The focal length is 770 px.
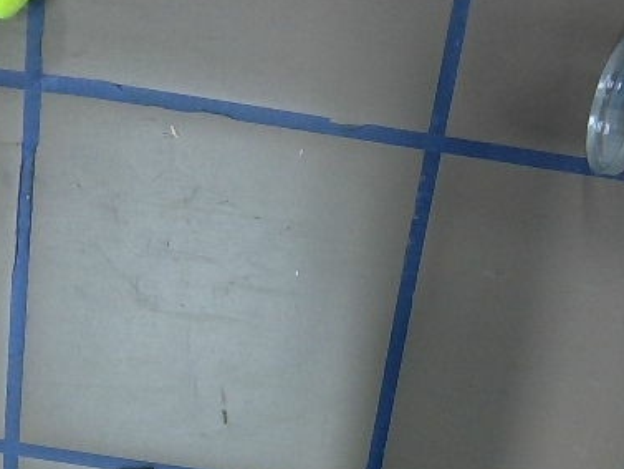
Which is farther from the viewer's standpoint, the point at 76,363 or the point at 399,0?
the point at 76,363

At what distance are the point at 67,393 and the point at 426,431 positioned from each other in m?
0.238

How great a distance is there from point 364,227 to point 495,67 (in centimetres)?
12.4

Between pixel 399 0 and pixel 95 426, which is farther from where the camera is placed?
pixel 95 426

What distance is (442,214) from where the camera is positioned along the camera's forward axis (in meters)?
0.480

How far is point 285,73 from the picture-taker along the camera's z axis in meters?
0.473

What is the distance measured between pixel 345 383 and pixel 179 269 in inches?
5.10

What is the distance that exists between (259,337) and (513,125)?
207 millimetres

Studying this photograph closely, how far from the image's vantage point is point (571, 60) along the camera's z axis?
46.8 cm

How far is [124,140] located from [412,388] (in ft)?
0.788

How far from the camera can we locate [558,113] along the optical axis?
1.546 feet

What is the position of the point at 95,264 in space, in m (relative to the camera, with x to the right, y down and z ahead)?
(-0.138, 0.019, 0.490)

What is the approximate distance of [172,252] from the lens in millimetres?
488

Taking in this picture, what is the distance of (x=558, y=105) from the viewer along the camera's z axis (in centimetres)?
47.1

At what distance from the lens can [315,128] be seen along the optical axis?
0.476 metres

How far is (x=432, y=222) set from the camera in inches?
18.92

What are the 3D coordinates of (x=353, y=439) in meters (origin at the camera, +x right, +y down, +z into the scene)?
(0.027, 0.136, 0.498)

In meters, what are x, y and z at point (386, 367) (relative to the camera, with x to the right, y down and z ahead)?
(0.048, 0.086, 0.492)

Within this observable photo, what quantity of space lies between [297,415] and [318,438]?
2.1 cm

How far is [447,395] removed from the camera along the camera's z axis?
493mm
